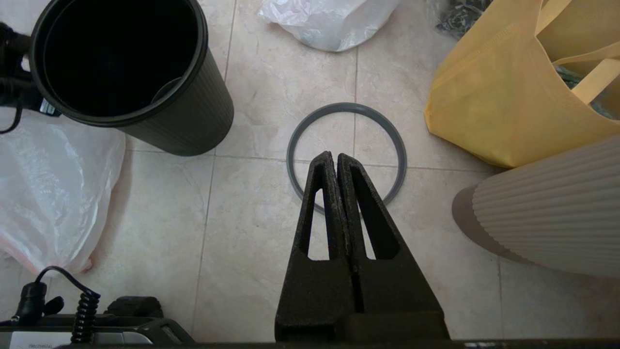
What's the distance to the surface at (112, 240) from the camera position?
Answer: 65 cm
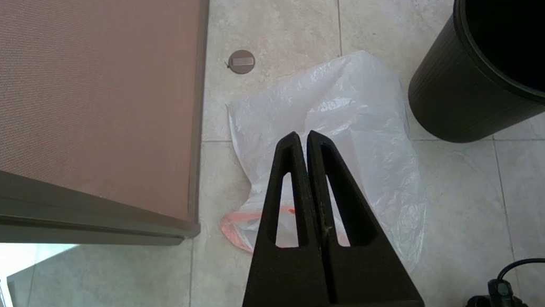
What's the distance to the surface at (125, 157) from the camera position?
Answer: 37 cm
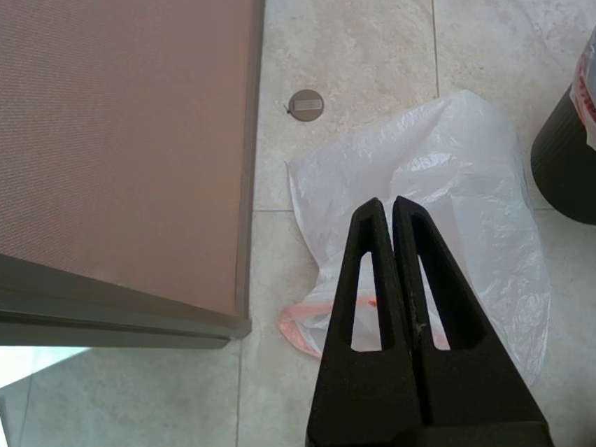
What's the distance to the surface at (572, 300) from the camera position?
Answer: 64 cm
